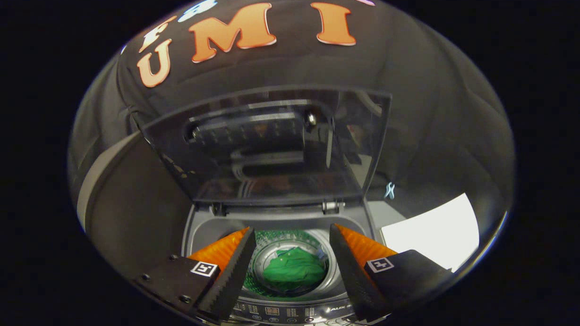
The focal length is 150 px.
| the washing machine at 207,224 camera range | 27.9 centimetres |
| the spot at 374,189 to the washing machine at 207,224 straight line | 110.4 centimetres |
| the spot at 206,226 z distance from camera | 27.8 centimetres |
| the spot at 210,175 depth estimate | 25.9 centimetres |
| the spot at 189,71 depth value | 48.5 centimetres |
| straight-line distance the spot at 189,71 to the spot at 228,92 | 26.5 centimetres |
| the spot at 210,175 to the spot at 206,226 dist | 13.8 centimetres |
